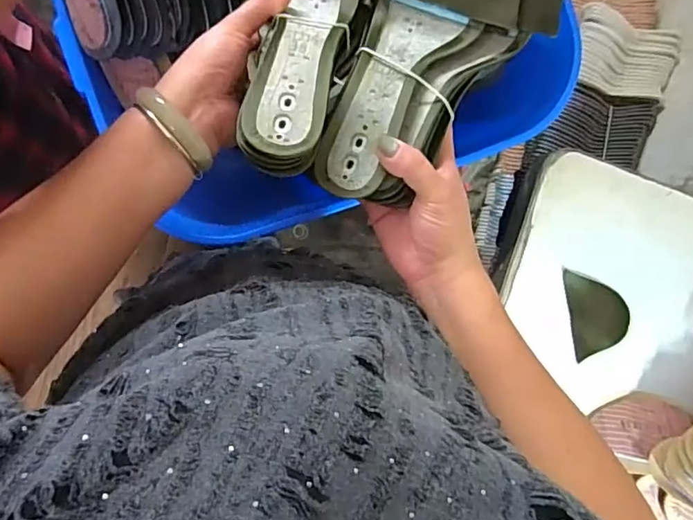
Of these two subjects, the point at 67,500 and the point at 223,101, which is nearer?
the point at 67,500

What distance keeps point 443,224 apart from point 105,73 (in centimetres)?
45.2

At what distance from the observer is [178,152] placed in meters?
0.348

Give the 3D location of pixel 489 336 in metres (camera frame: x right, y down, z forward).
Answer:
(0.101, 0.054, 0.380)

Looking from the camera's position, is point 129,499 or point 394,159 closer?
point 129,499

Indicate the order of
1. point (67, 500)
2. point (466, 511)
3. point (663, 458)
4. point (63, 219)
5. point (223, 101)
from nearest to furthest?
point (67, 500) < point (466, 511) < point (63, 219) < point (223, 101) < point (663, 458)

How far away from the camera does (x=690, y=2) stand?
132.1cm

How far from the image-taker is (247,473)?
0.538 feet

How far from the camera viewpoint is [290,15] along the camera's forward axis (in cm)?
38.5

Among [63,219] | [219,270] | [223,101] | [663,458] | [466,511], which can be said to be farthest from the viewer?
[663,458]

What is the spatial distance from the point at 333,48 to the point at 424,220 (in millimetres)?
138

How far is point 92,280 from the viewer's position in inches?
13.04

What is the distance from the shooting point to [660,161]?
1231 mm

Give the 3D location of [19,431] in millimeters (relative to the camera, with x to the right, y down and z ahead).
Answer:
(-105, 55, 162)

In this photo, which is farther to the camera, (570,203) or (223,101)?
(570,203)

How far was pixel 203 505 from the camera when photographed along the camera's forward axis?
0.504 ft

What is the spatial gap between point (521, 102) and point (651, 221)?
23.0cm

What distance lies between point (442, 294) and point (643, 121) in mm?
1137

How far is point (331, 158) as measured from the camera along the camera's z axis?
1.238 ft

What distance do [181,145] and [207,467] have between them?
24.4cm

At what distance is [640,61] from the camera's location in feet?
4.066

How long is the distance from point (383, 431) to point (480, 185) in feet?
4.441

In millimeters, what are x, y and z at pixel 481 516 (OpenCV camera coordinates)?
(52, 100, 208)
